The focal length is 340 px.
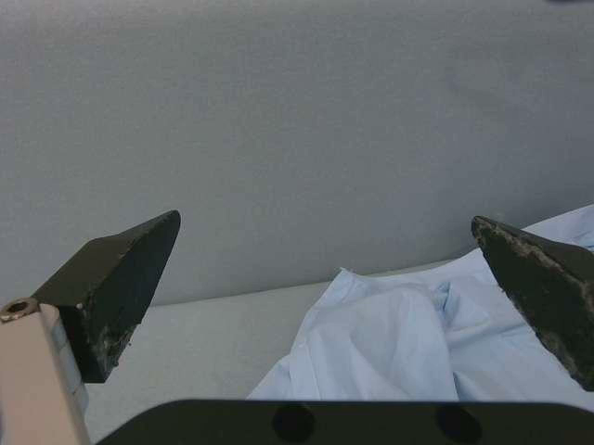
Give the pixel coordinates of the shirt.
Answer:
(399, 344)

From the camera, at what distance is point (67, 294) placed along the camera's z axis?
74mm

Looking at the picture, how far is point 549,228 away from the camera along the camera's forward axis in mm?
448
